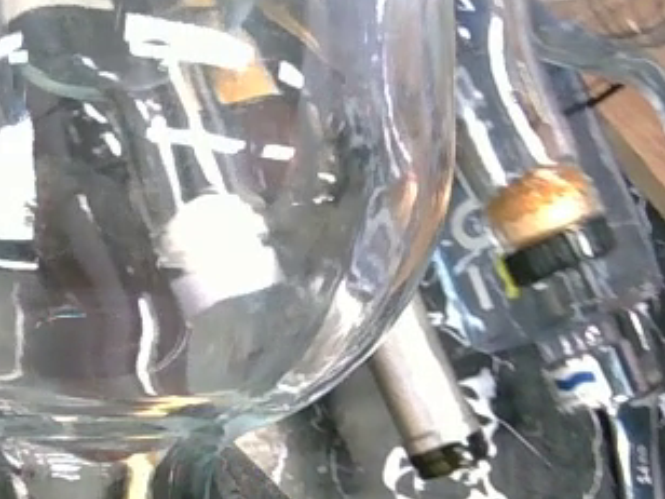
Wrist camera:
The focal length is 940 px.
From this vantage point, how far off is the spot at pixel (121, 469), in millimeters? 105 millimeters
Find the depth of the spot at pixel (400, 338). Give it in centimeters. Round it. 36 centimeters
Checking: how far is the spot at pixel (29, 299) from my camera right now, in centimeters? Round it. 9 centimeters
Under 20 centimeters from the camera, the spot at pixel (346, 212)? yes
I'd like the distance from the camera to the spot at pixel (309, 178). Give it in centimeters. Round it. 10 centimeters
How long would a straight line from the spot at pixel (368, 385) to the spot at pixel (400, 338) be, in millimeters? 66 millimeters
